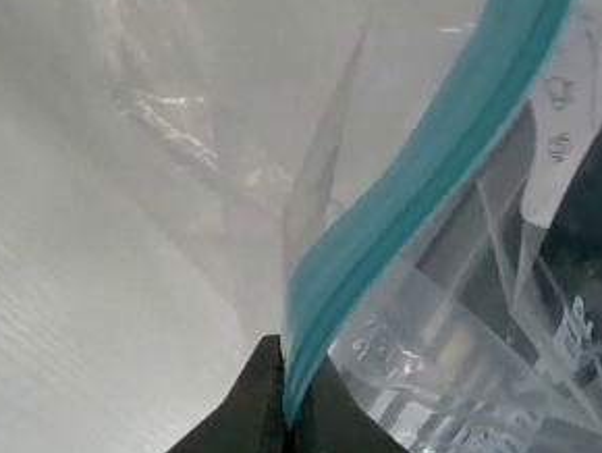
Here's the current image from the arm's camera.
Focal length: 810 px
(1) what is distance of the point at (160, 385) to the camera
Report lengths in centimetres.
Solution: 27.3 cm, roughly.
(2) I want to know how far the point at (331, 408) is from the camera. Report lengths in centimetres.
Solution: 10.4 cm.
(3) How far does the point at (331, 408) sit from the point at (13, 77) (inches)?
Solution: Straight line: 6.2 in.
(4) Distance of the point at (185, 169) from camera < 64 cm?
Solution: Yes
